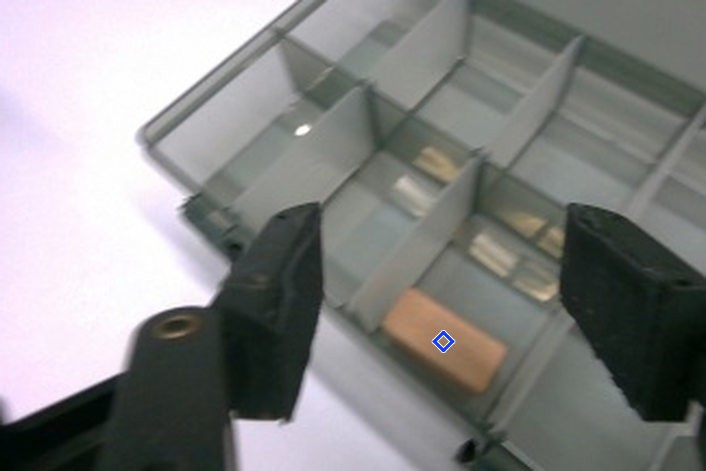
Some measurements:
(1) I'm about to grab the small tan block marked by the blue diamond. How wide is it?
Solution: That'd be about 0.7 inches.
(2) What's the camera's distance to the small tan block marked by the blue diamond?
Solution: 5.7 inches from the camera.
